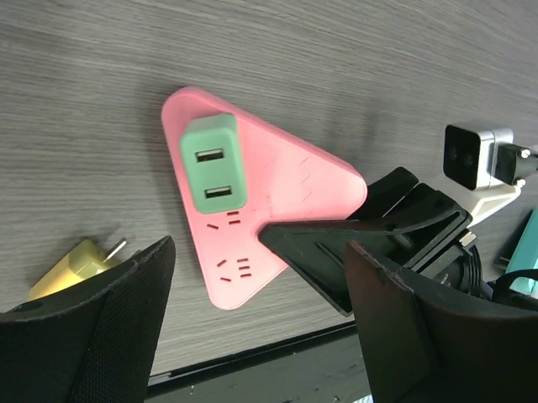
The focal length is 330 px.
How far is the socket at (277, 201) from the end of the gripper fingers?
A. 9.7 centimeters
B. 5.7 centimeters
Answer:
B. 5.7 centimeters
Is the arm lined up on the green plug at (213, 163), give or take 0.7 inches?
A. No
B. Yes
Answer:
A. No
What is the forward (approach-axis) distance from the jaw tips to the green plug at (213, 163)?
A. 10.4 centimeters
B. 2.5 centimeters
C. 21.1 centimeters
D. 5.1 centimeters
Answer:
B. 2.5 centimeters
